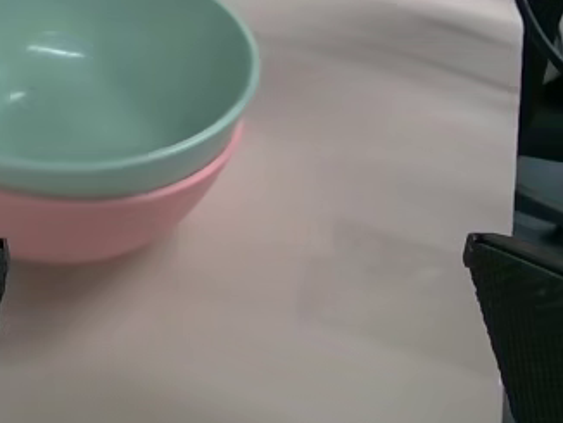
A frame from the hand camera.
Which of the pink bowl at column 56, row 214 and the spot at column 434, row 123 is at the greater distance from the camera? The spot at column 434, row 123.
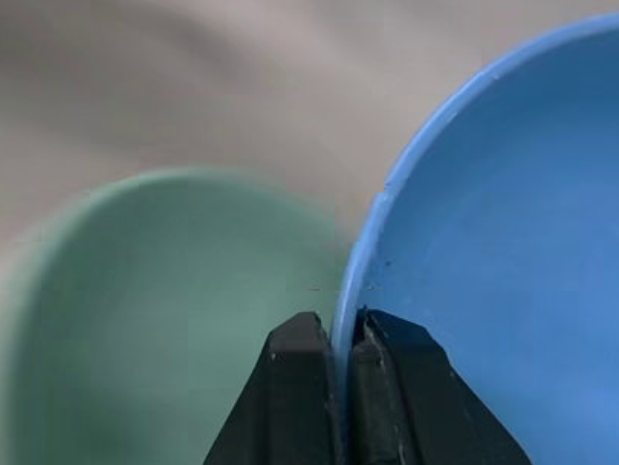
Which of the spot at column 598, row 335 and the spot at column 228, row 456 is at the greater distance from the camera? The spot at column 598, row 335.
